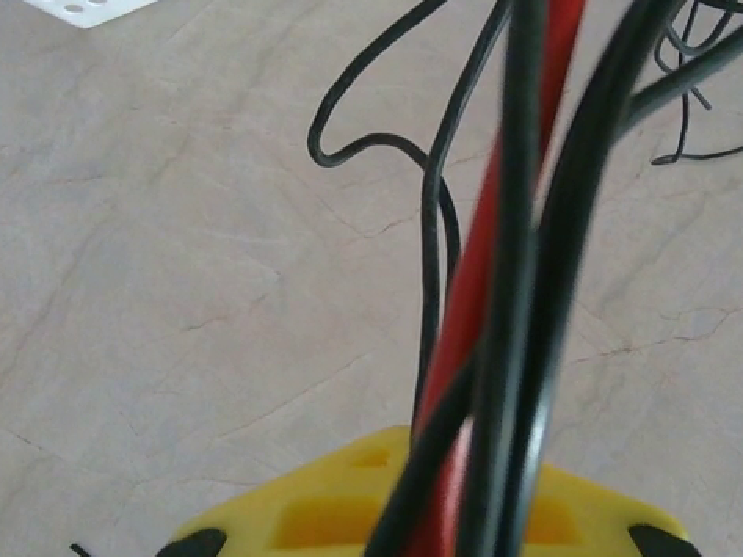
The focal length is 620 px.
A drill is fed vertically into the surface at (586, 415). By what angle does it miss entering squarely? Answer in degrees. 0
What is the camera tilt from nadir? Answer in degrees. 21
